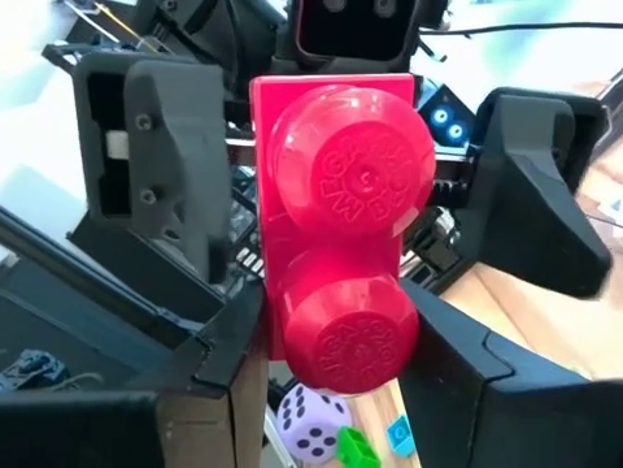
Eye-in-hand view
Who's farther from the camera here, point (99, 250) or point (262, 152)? point (99, 250)
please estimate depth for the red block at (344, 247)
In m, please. 0.092 m
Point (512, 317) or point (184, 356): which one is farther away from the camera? point (512, 317)
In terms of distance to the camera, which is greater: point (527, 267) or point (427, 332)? point (527, 267)
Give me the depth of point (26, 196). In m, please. 3.797 m
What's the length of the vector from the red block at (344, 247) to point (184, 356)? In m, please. 0.041 m
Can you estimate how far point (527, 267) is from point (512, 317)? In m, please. 0.434 m
